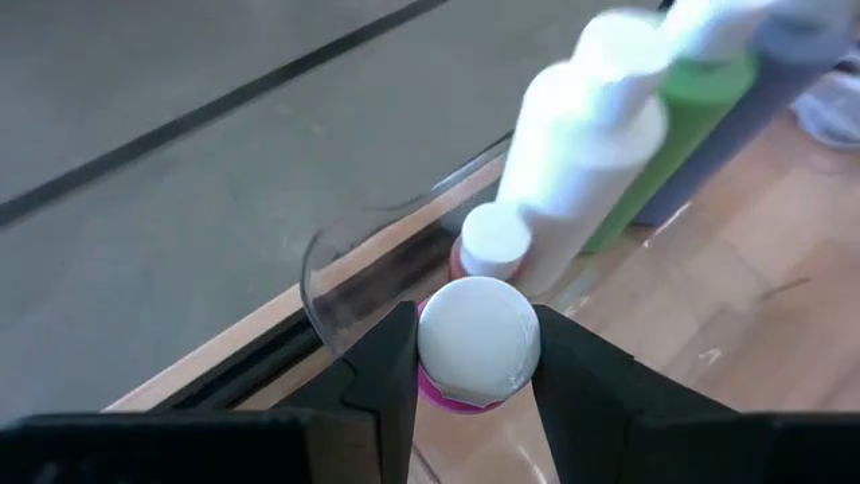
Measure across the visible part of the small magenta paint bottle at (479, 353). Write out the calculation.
True span ~ 2.7 cm
Edges: (479, 277), (479, 406)
Apparent span = 406 - 277 = 129 px
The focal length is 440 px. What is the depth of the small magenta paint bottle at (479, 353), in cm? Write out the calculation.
Depth = focal length * true span / apparent span = 440 * 2.7 / 129 = 9.2 cm
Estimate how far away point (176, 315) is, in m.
1.10
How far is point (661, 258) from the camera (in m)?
0.28
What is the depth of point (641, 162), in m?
0.14
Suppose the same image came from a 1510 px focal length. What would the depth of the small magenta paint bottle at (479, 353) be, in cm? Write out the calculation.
Depth = focal length * true span / apparent span = 1510 * 2.7 / 129 = 31.6 cm
